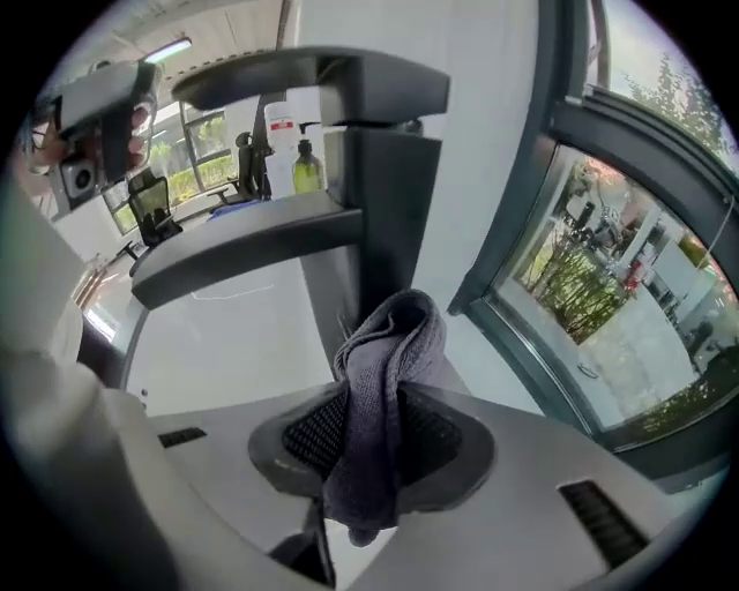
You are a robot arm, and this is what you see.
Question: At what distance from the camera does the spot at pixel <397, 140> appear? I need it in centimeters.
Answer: About 5.0 cm.

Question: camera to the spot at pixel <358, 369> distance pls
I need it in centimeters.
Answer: Around 9.9 cm.

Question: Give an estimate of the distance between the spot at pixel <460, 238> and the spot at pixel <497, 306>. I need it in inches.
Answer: Roughly 14.8 in.

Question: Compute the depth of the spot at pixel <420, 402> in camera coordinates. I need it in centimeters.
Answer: It's 7.4 cm away.

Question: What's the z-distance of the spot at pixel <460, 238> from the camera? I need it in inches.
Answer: I'd estimate 13.5 in.

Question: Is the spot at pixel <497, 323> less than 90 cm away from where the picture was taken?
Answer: Yes.

